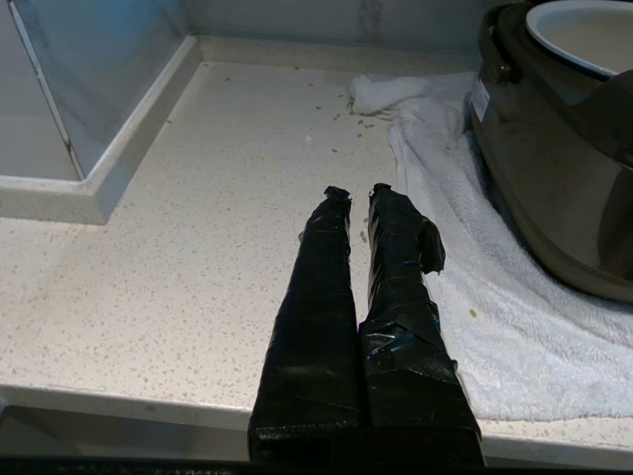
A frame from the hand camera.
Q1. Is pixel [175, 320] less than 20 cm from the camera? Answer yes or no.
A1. no

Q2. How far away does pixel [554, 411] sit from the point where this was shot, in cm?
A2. 32.3 cm

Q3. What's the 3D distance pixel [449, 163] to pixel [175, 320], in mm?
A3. 365 mm

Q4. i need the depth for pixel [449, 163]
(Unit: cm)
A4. 53.3 cm

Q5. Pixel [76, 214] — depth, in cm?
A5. 42.6 cm

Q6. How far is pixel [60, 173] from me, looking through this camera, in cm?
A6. 41.0 cm

